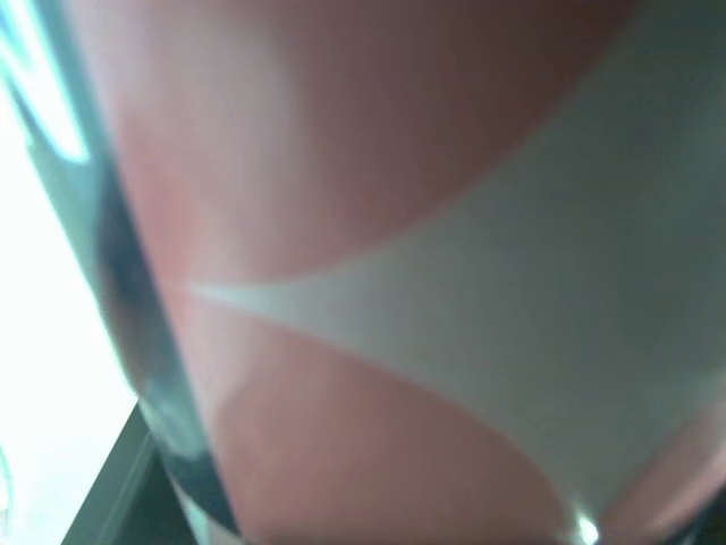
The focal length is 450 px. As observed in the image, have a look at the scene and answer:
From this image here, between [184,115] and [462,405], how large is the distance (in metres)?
0.06

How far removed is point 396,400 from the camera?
0.07 metres

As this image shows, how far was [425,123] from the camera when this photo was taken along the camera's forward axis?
0.05m

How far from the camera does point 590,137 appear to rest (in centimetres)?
5.2

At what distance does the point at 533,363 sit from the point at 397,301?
0.074 ft

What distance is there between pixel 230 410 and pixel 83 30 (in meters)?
0.06

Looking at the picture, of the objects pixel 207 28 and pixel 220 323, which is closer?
pixel 207 28

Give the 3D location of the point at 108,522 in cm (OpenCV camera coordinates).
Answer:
(-4.5, 4.4, 7.8)

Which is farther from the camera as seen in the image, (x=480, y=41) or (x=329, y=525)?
(x=329, y=525)

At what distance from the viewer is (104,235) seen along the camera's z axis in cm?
7.9

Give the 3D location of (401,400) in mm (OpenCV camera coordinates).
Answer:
(6, 20, 71)

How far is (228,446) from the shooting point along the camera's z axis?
0.08 m

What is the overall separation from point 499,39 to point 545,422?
2.24 inches

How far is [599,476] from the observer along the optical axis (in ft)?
0.26

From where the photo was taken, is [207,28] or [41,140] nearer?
[207,28]

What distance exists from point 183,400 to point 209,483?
1.6 cm

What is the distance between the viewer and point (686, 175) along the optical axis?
0.179ft

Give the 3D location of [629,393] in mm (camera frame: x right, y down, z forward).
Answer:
(42, 19, 70)

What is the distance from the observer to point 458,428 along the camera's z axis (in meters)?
0.07

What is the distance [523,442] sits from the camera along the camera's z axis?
0.241 ft

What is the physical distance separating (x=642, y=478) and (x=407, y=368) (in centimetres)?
5.2
